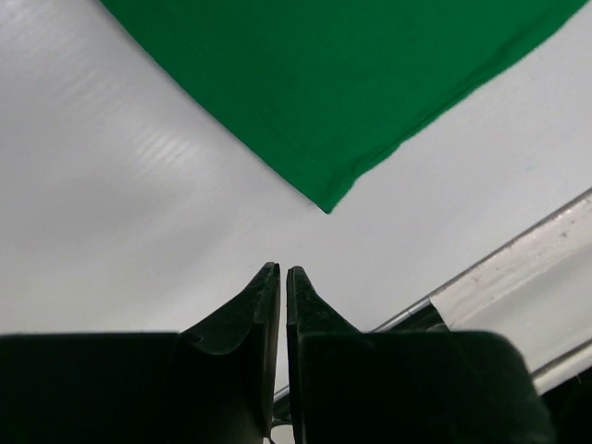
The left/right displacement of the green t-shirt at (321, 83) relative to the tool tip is 17 millimetres right.
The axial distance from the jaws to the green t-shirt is 78 millimetres.
